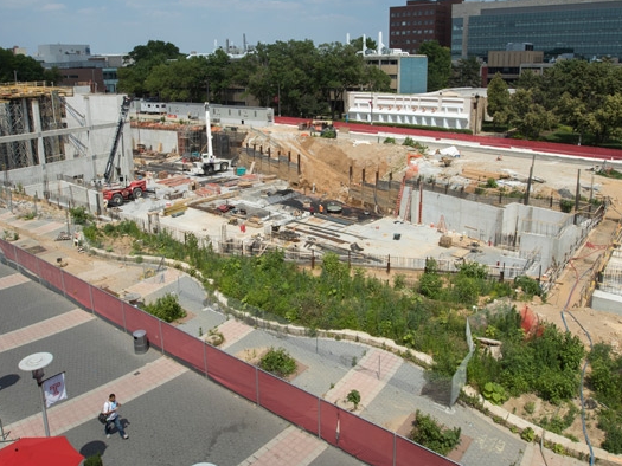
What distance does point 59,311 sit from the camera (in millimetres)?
21869

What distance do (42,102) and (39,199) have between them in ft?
47.4

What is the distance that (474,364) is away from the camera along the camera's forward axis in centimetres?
1715

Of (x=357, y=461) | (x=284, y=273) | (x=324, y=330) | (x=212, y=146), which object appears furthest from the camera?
(x=212, y=146)

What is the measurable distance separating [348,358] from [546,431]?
609 centimetres

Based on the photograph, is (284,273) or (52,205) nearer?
(284,273)

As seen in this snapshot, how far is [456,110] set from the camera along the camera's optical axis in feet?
230

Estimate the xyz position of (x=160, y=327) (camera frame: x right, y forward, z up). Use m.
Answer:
(-4.84, 18.53, -3.03)

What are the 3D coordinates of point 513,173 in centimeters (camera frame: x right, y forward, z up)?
(1612, 4623, 474)

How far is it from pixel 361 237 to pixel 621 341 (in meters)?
20.4

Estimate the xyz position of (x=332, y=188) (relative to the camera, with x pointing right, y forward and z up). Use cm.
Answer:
(195, 5317, 405)

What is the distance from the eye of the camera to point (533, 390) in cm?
1676

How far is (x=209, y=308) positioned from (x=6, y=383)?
7392mm

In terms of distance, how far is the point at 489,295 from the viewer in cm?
2499

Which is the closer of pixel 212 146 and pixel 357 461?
pixel 357 461

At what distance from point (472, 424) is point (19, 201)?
34919 millimetres

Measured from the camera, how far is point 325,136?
198ft

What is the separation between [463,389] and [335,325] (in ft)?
17.4

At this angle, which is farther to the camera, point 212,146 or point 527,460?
point 212,146

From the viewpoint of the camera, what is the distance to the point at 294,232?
38362 millimetres

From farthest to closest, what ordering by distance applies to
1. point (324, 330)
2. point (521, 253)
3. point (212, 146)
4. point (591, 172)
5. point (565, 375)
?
point (212, 146) → point (591, 172) → point (521, 253) → point (324, 330) → point (565, 375)

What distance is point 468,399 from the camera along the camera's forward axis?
16.2m

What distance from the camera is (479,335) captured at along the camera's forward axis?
20.1 meters
